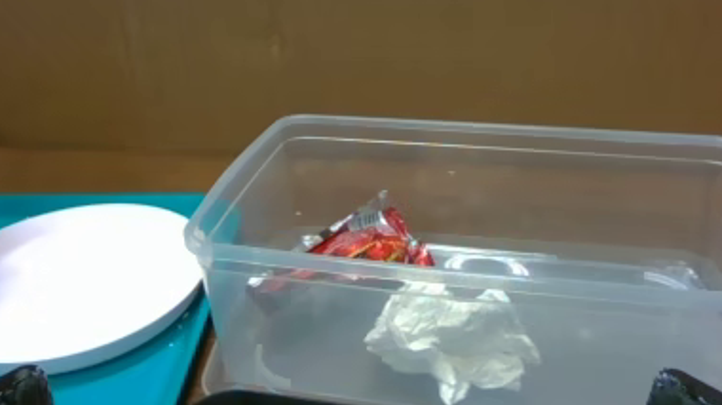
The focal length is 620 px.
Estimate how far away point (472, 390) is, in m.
0.311
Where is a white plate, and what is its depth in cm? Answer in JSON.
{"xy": [75, 282], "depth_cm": 43.3}
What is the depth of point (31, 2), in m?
0.617
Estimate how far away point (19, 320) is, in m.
0.395
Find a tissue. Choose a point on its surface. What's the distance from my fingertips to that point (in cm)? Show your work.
Where the fingertips would meet: at (344, 401), depth: about 9.5 cm
Tissue: at (447, 337), depth: about 29.6 cm
Forward = object depth - fingertip depth = 29.6 - 9.5 = 20.1 cm
Right of the fingertips: about 4.9 cm
Down from the fingertips: about 4.4 cm
Distance = sqrt(forward^2 + right^2 + down^2) = sqrt(20.1^2 + 4.9^2 + 4.4^2) = 21.2 cm
